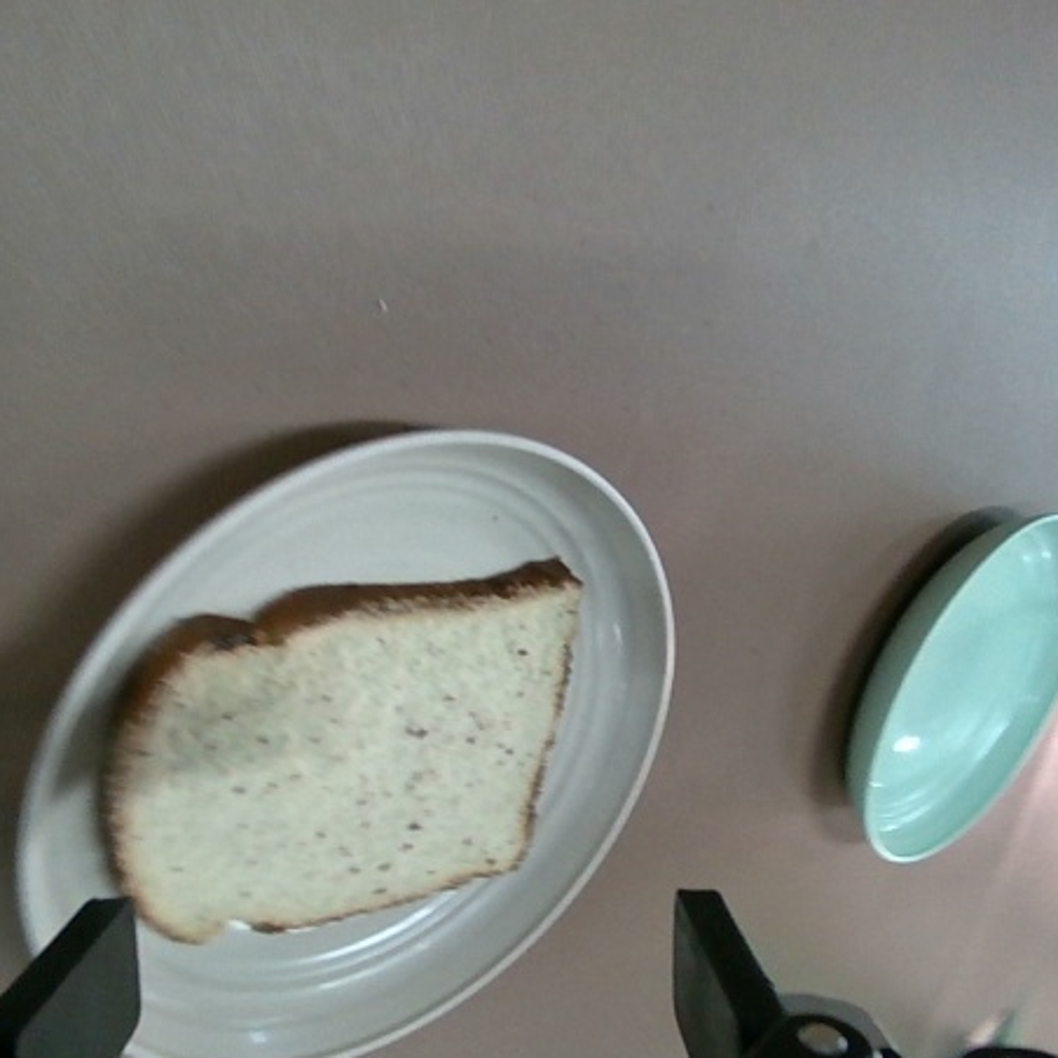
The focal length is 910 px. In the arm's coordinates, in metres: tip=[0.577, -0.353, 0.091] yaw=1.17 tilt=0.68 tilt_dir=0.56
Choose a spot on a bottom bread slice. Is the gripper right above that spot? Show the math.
Bottom bread slice: at (328, 759)
Where the gripper would land: (245, 707)
Gap right in the picture ≈ 0.020 m
Gap up in the picture ≈ -0.025 m
Picture right, in the arm's axes = (cos(yaw), sin(yaw)) = (cos(1.17), sin(1.17)) = (0.390, 0.921)
Picture up, in the arm's axes = (-sin(yaw), cos(yaw)) = (-0.921, 0.390)
Move = gap right × picture right + gap up × picture up = 0.020 × (0.390, 0.921) + (-0.025) × (-0.921, 0.390) = (0.031, 0.009) m
Target = tip + move = (0.577, -0.353) + (0.031, 0.009) = (0.608, -0.344) m
Length of the move = √(0.031² + 0.009²) = 0.032 m
Lined up (within 0.02 m)? 0.032 ≥ 0.02, so no
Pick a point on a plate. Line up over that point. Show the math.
Plate: at (979, 656)
Where the gripper would land: (245, 707)
Gap right in the picture ≈ 0.410 m
Gap up in the picture ≈ -0.140 m (as if seen from straight overhead; perspective puts the point's pixel above the landing spot)
Picture right, in the arm's axes = (cos(yaw), sin(yaw)) = (cos(1.17), sin(1.17)) = (0.390, 0.921)
Picture up, in the arm's axes = (-sin(yaw), cos(yaw)) = (-0.921, 0.390)
Move = gap right × picture right + gap up × picture up = 0.410 × (0.390, 0.921) + (-0.140) × (-0.921, 0.390) = (0.289, 0.323) m
Target = tip + move = (0.577, -0.353) + (0.289, 0.323) = (0.866, -0.030) m
Length of the move = √(0.289² + 0.323²) = 0.433 m
Lined up before moving (within 0.02 m)? 0.433 ≥ 0.02, so no
